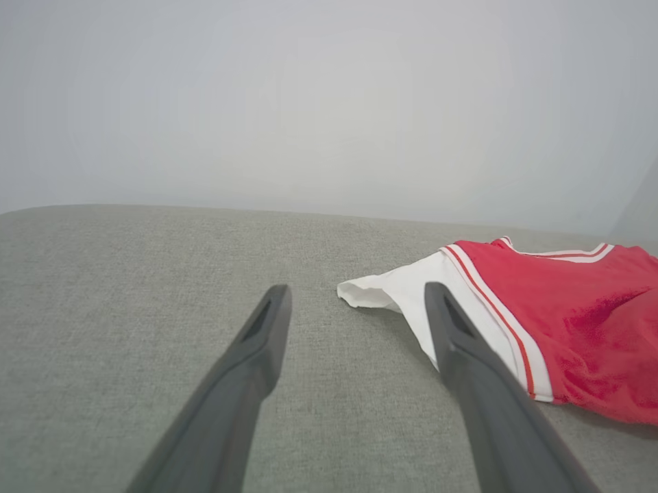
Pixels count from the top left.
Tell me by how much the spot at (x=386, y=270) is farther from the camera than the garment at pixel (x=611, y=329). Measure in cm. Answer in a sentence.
The extra depth of the spot at (x=386, y=270) over the garment at pixel (x=611, y=329) is 8.6 cm.
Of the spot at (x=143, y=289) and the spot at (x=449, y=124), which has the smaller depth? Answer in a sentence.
In this photo, of the spot at (x=143, y=289) and the spot at (x=449, y=124), the one closer to the camera is the spot at (x=143, y=289).
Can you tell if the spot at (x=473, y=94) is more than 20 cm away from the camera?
Yes.
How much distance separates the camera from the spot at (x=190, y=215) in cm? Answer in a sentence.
From the lens, the spot at (x=190, y=215) is about 35.7 cm away.
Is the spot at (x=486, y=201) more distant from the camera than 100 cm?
No.
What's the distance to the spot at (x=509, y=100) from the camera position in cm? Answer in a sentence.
The spot at (x=509, y=100) sits 46.7 cm from the camera.
